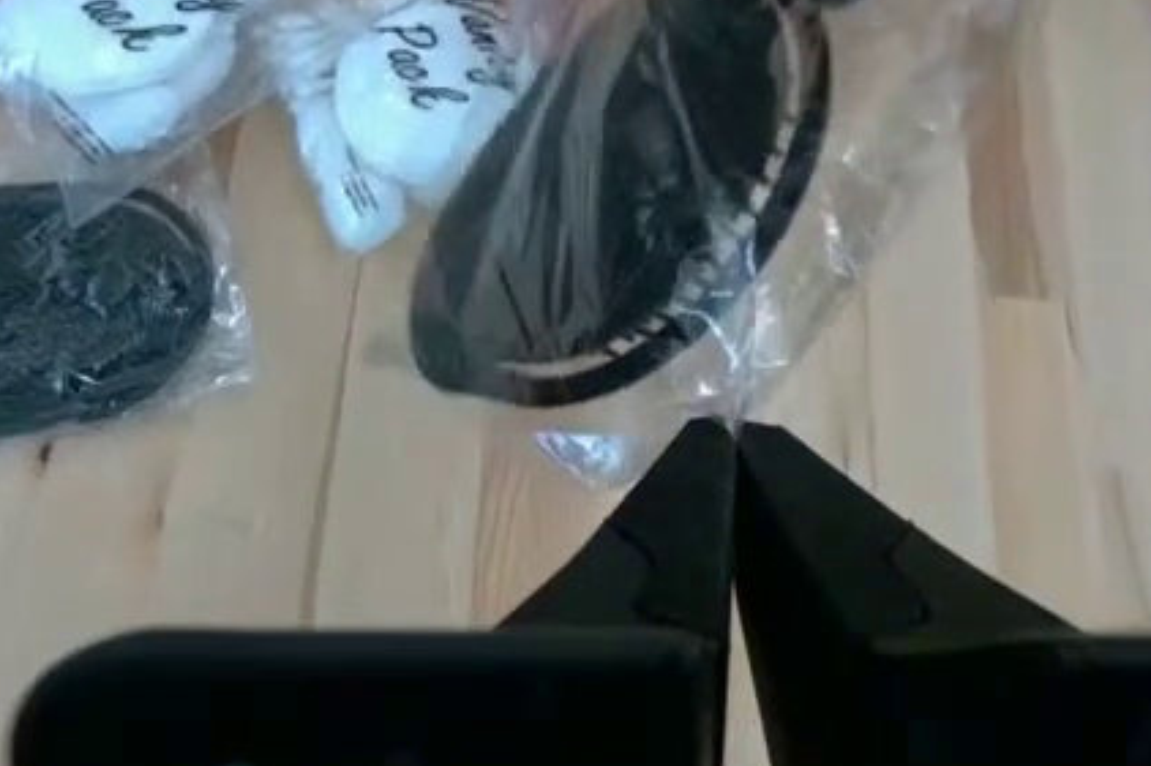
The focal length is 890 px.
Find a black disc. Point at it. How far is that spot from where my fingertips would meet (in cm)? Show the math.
Where the fingertips would meet: at (731, 450), depth: about 10.9 cm
Black disc: at (20, 323), depth: about 24.3 cm
Ahead = object depth - fingertip depth = 24.3 - 10.9 = 13.4 cm
Right of the fingertips: about -18.4 cm
Down from the fingertips: about -1.2 cm
Distance = sqrt(ahead^2 + right^2 + down^2) = sqrt(13.4^2 + (-18.4)^2 + (-1.2)^2) = 22.8 cm
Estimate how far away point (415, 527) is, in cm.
26.3
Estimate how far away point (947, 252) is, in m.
0.33
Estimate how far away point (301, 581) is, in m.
0.25
